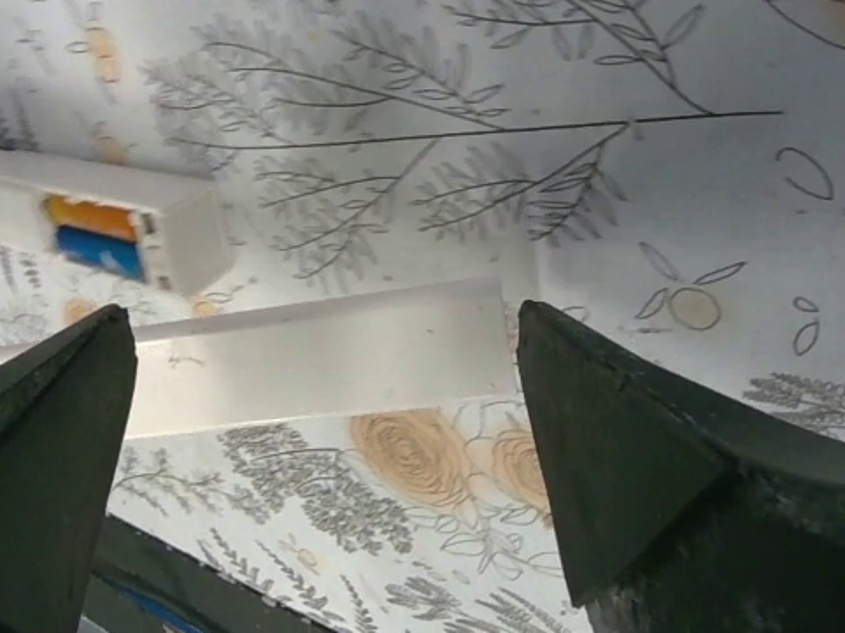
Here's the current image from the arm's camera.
Input: Say how far the tool tip is from the orange battery at x=88, y=216. Report lengths in centimetres. Digits only.
Output: 10.3
